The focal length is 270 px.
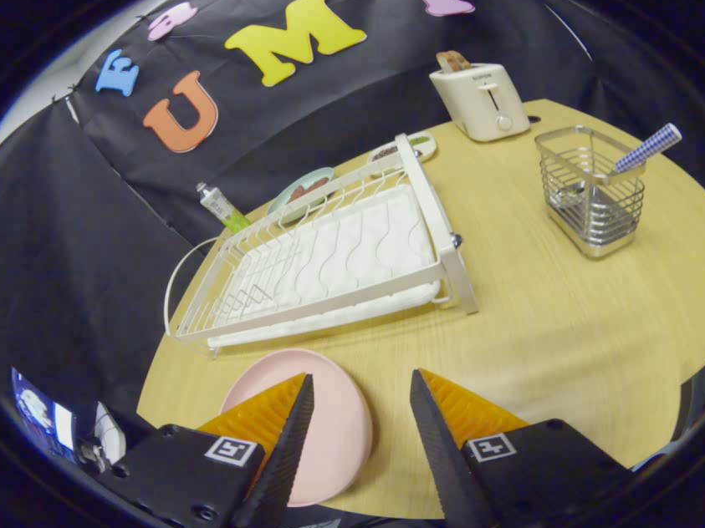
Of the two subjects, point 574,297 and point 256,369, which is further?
point 256,369

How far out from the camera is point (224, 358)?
0.345m

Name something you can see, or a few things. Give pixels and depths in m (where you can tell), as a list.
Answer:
- wooden table [572,338]: 0.138 m
- spoon [647,148]
- white dish rack [329,264]: 0.369 m
- wire basket [588,193]

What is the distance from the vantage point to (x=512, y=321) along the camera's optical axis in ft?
0.592

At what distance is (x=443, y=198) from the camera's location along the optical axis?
36.2 centimetres

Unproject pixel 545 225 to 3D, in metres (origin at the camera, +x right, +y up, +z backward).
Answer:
(0.202, 0.048, -0.227)

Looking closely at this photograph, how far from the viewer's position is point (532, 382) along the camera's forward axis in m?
0.135

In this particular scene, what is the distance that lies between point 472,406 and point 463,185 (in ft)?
1.176

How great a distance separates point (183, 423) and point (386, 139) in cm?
85.9

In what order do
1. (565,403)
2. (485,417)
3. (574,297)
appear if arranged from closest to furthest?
1. (485,417)
2. (565,403)
3. (574,297)

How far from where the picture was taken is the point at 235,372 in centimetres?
30.9

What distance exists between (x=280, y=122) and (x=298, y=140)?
87 millimetres

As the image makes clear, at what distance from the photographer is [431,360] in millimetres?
196

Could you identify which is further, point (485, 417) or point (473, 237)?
point (473, 237)

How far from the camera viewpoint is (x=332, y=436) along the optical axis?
7.01 inches

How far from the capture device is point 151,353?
701mm

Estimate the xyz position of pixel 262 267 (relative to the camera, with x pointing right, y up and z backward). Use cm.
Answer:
(-16.7, -0.7, -47.8)

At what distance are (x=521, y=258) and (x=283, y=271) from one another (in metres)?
0.342
